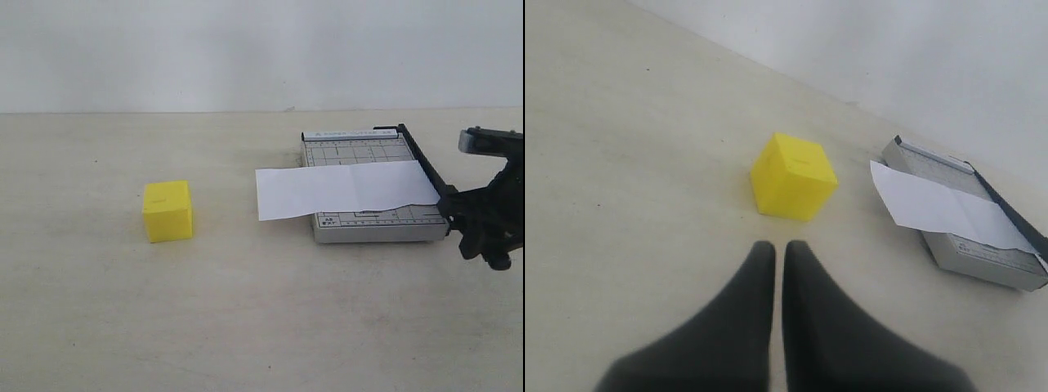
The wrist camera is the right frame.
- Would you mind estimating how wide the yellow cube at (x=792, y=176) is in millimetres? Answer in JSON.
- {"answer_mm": 91}
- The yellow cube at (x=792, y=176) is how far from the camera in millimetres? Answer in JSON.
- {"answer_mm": 365}
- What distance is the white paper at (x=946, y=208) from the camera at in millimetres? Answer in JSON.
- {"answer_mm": 532}
